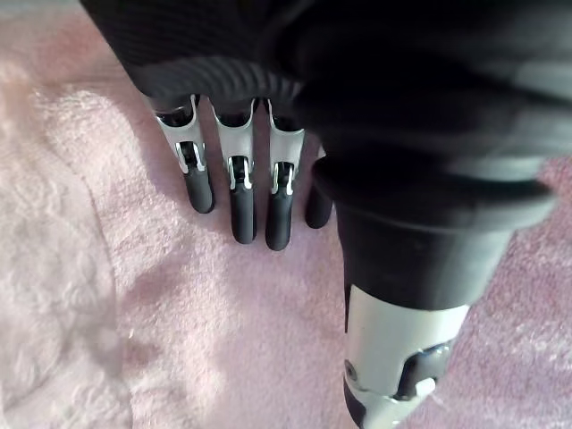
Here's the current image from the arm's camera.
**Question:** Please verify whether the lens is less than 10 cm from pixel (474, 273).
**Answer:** yes

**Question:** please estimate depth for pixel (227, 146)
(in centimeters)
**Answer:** 13.7 cm

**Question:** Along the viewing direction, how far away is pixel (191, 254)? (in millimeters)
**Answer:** 162 mm

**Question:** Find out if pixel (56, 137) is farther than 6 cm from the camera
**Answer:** yes

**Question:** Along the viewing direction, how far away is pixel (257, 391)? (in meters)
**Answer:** 0.172 m

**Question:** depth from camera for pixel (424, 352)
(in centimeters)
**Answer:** 8.2 cm

